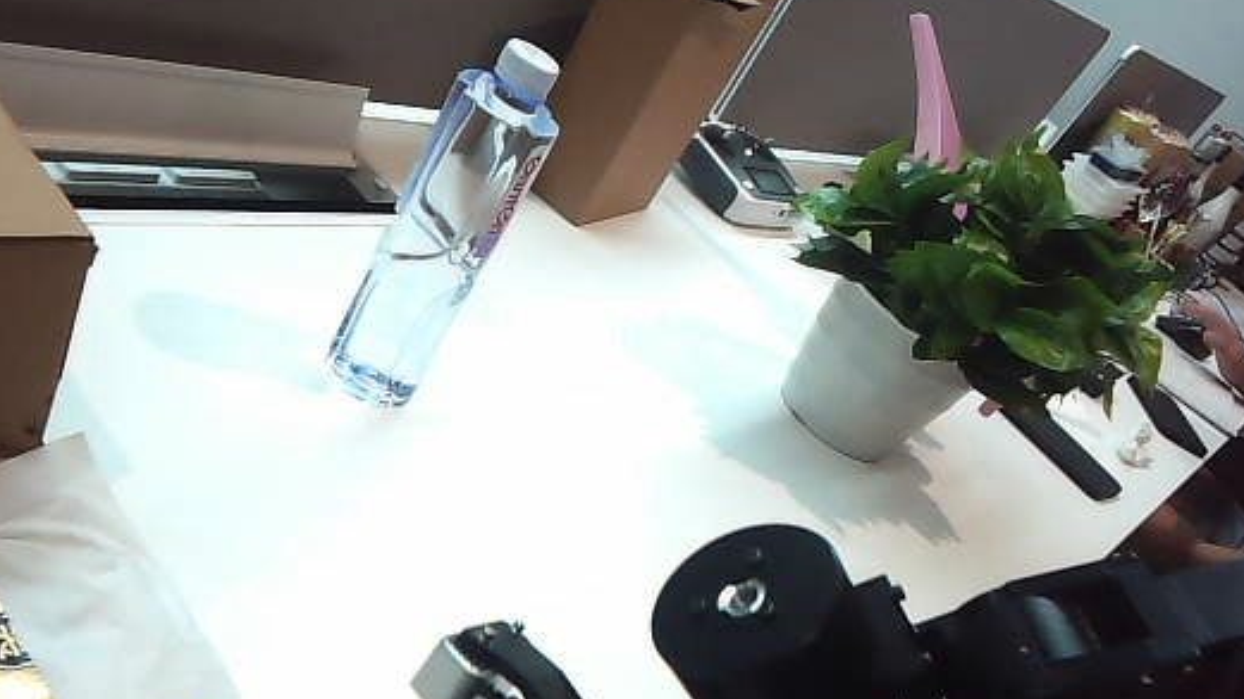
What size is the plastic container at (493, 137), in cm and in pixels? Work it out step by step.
Actual size ~ 23.6 cm
Edges: (361, 398), (536, 48)
Size in pixels = sqrt((536 - 361)**2 + (398 - 48)**2) = 391 px
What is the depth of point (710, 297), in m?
1.08
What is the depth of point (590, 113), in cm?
102.2
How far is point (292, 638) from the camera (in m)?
0.52
